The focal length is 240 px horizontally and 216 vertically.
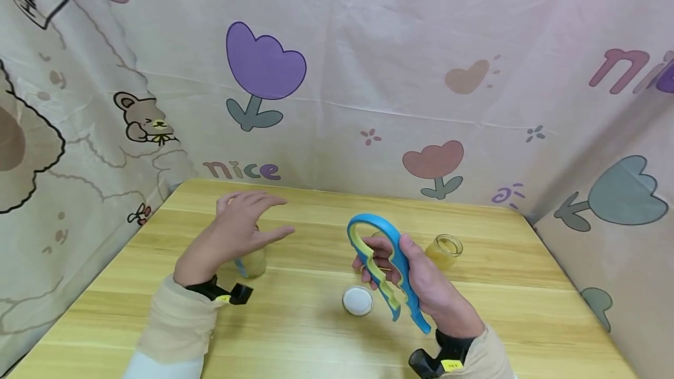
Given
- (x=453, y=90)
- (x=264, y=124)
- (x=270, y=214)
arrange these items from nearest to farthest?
(x=453, y=90)
(x=264, y=124)
(x=270, y=214)

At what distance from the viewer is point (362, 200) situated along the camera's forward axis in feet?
2.32

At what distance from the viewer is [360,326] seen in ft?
1.45

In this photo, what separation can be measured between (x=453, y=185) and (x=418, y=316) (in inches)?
18.36

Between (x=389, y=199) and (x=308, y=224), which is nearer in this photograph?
(x=308, y=224)

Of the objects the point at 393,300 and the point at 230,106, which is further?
the point at 230,106

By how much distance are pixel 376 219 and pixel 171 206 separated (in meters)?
0.56

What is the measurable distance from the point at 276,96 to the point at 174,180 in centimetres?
40.3

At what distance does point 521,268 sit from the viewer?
580mm

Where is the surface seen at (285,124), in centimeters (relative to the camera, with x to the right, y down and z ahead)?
(-12.8, -15.7, 54.2)

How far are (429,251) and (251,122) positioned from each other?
1.560ft

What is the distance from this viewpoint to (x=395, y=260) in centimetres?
29.4

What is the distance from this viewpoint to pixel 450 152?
0.59 meters

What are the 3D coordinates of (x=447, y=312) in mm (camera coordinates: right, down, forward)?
(123, 162, 287)

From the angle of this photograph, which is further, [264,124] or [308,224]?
[308,224]

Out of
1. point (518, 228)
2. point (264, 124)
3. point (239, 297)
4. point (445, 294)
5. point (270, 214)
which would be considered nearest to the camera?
point (445, 294)

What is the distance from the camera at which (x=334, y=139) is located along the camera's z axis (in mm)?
571

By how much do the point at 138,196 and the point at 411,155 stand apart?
0.63m

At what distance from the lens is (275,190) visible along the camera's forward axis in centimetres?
70.9

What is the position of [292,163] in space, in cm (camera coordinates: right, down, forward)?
(-13.5, -7.4, 64.0)

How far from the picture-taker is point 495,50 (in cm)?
42.2

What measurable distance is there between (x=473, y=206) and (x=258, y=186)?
64.3 centimetres

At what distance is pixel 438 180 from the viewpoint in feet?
2.21
